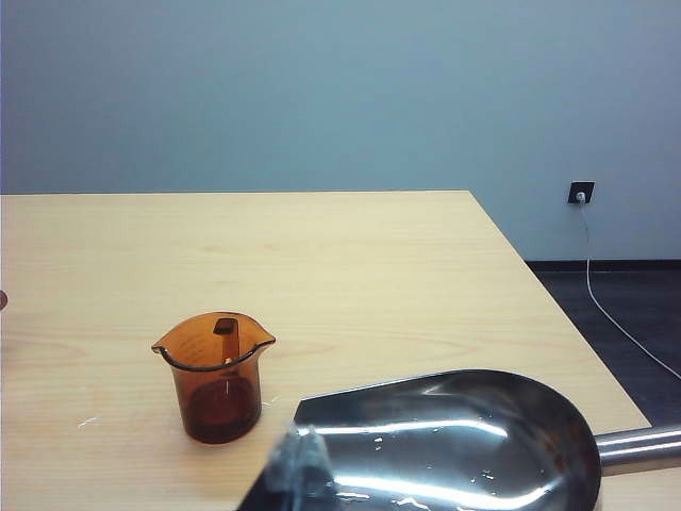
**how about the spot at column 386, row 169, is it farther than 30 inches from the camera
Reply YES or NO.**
YES

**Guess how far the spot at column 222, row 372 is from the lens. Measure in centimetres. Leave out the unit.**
28.4

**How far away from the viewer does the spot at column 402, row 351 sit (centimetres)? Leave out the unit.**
38.2

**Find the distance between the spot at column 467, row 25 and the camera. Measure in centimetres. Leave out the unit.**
167.1

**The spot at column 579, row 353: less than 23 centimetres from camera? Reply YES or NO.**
NO

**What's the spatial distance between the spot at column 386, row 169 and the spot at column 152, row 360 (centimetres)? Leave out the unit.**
159.5

